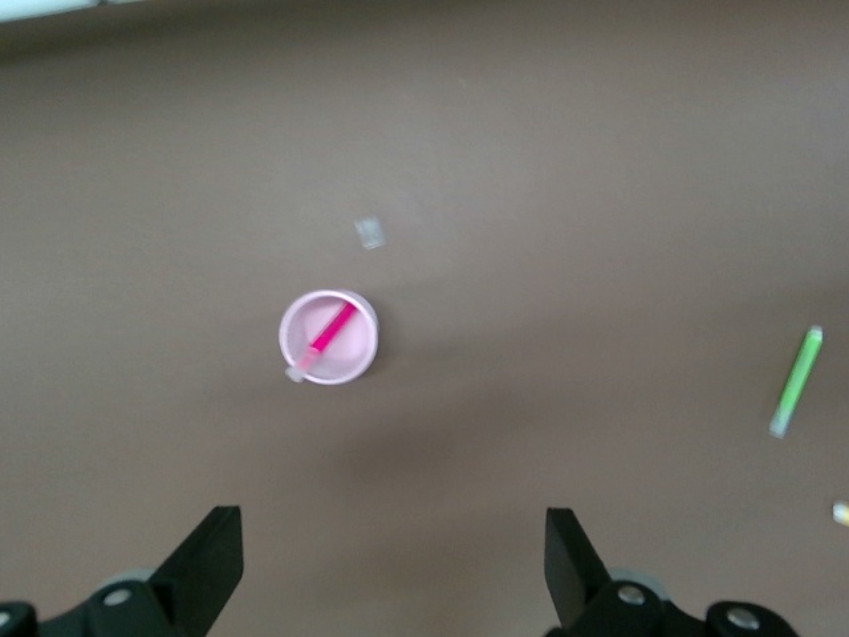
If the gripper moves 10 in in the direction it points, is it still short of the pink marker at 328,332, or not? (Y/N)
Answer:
Y
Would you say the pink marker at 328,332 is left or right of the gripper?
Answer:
left
